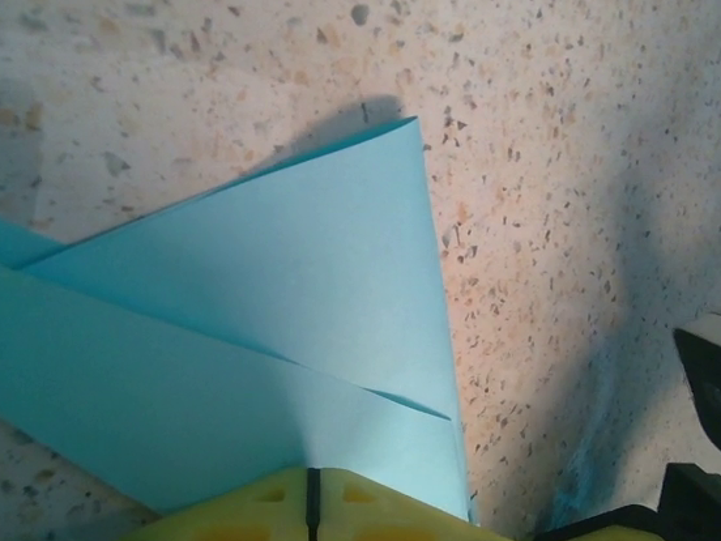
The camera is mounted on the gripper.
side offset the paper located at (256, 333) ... left by 0.9 centimeters
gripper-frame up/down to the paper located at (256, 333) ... up by 3.3 centimeters
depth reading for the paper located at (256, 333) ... 7.9 centimeters
